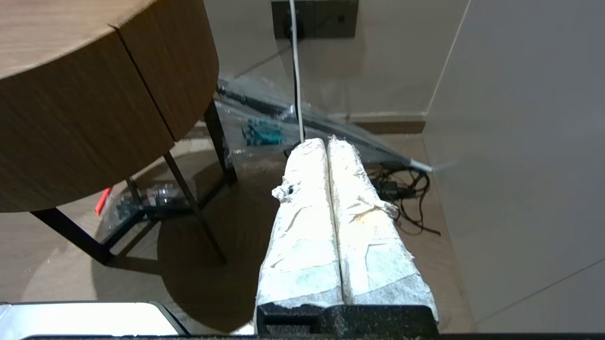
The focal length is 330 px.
Operator: depth from camera for pixel column 508, row 106
Use cm.
Robot: 54.7
Operator: depth from camera for pixel column 475, row 22
Use cm.
Robot: 63.8
Operator: depth from camera for pixel column 498, row 35
Use cm.
Robot: 56.5
Operator: depth from camera for pixel column 601, row 215
Use cm.
Robot: 37.1
Operator: depth from camera for pixel column 386, row 52
Use cm.
Robot: 76.1
Operator: depth from camera for pixel column 30, row 184
Use cm.
Robot: 31.6
